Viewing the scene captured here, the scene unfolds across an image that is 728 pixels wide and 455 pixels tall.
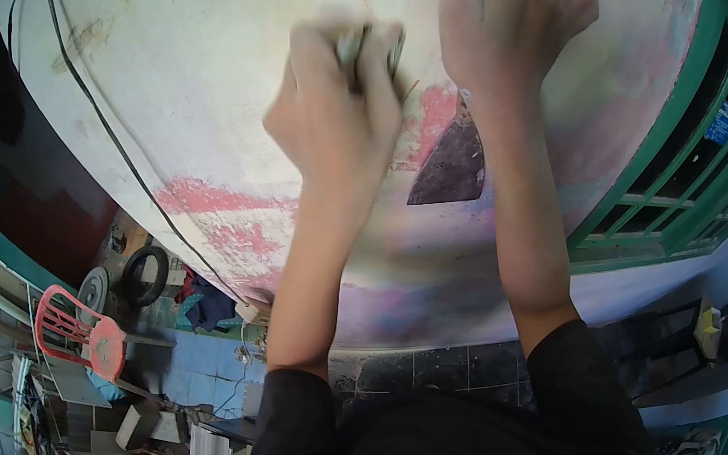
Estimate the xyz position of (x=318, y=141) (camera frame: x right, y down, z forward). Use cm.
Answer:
(-2.6, -5.0, 16.0)

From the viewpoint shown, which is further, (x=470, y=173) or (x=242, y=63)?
(x=470, y=173)

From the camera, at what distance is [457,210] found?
350 mm

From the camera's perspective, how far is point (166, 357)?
140.0cm

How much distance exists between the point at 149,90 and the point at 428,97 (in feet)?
0.823

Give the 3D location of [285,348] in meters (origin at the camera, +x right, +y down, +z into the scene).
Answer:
(-0.088, 0.135, 0.292)

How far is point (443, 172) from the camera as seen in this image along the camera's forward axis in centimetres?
27.4

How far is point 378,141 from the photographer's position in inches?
6.91

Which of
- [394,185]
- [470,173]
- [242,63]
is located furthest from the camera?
[394,185]

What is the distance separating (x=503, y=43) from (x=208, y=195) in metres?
0.346

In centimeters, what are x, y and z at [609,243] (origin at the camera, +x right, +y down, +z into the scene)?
(60.3, 3.4, 51.2)

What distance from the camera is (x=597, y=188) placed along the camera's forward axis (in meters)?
0.303

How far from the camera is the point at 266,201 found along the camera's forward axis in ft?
1.106

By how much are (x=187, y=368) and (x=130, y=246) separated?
1.306m

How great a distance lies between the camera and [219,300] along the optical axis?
1.136m

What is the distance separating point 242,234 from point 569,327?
1.489ft

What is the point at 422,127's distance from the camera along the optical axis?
0.799 ft

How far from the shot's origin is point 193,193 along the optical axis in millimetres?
319

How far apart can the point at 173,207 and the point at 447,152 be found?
1.188ft

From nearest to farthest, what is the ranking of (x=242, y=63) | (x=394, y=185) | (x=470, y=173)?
(x=242, y=63), (x=470, y=173), (x=394, y=185)

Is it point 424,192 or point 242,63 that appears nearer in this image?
point 242,63

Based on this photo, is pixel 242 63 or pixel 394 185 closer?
pixel 242 63

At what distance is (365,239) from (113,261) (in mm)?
2621
